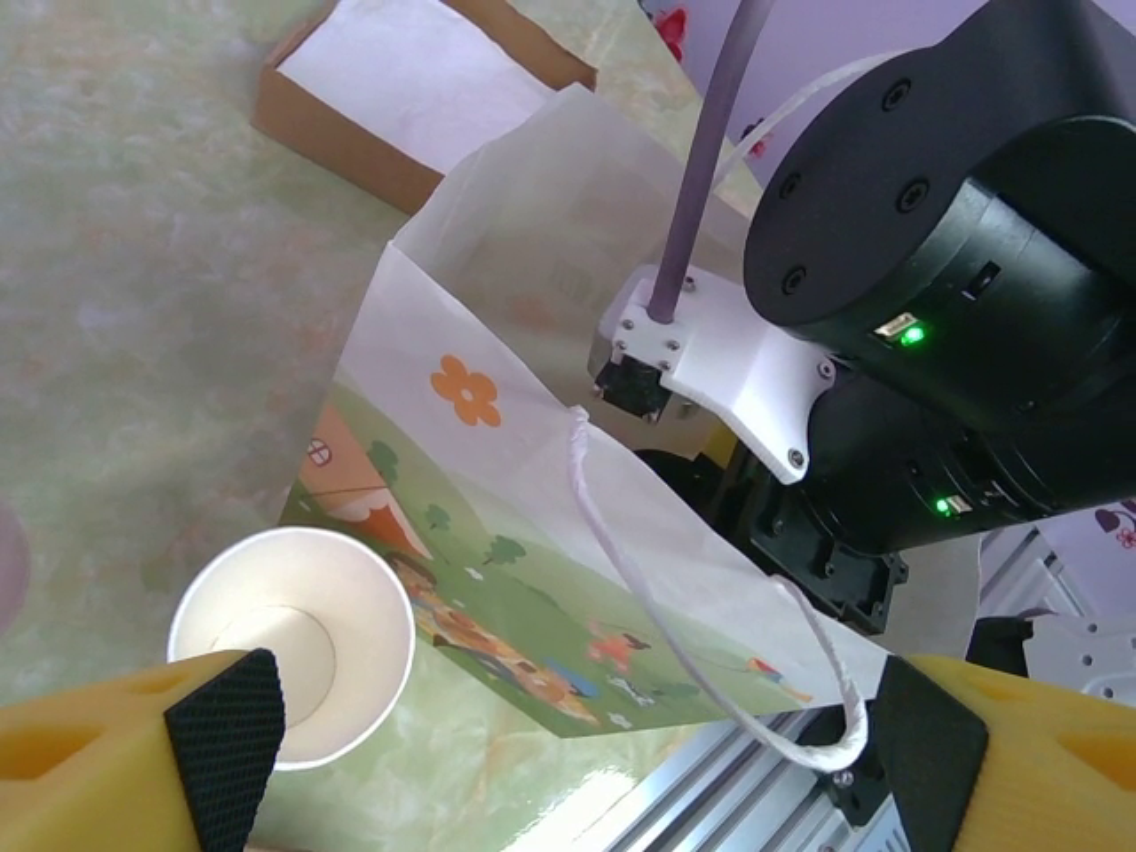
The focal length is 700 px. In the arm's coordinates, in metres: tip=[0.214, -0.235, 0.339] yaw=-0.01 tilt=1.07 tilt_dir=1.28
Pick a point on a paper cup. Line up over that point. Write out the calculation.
Paper cup: pixel (302, 593)
Going straight down, the gripper lands at: (320, 738)
Error right in the image ≈ -0.013 m
Error up in the image ≈ 0.068 m
Image right, in the arm's axes = (cos(yaw), sin(yaw)) = (cos(-0.01), sin(-0.01)) = (1.000, -0.010)
Image up, in the arm's axes = (-sin(yaw), cos(yaw)) = (0.010, 1.000)
Move = error right * image right + error up * image up = -0.013 * (1.000, -0.010) + 0.068 * (0.010, 1.000) = (-0.012, 0.068) m
Target = tip + move = (0.214, -0.235) + (-0.012, 0.068) = (0.202, -0.167) m
Distance to move = sqrt((-0.012)^2 + 0.068^2) = 0.069 m
Already lined up (within 0.02 m)? 0.069 >= 0.02, so no
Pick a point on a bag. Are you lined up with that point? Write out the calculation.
Bag: pixel (435, 462)
Going straight down, the gripper lands at: (320, 738)
Error right in the image ≈ 0.008 m
Error up in the image ≈ 0.080 m
Image right, in the arm's axes = (cos(yaw), sin(yaw)) = (cos(-0.01), sin(-0.01)) = (1.000, -0.010)
Image up, in the arm's axes = (-sin(yaw), cos(yaw)) = (0.010, 1.000)
Move = error right * image right + error up * image up = 0.008 * (1.000, -0.010) + 0.080 * (0.010, 1.000) = (0.009, 0.080) m
Target = tip + move = (0.214, -0.235) + (0.009, 0.080) = (0.223, -0.155) m
Distance to move = sqrt(0.009^2 + 0.080^2) = 0.081 m
Lined up (within 0.02 m)? 0.081 >= 0.02, so no
